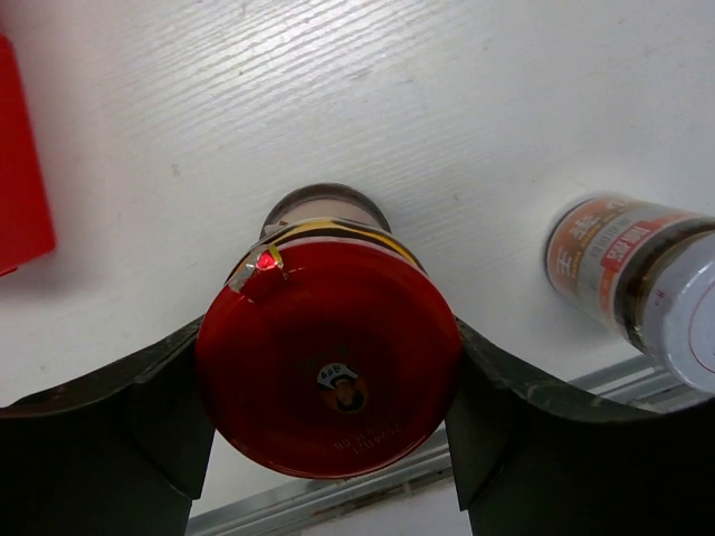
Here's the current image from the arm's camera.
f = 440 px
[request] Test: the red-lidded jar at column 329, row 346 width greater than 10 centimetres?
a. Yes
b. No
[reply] b
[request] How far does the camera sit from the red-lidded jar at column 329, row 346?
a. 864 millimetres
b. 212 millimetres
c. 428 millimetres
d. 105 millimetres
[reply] d
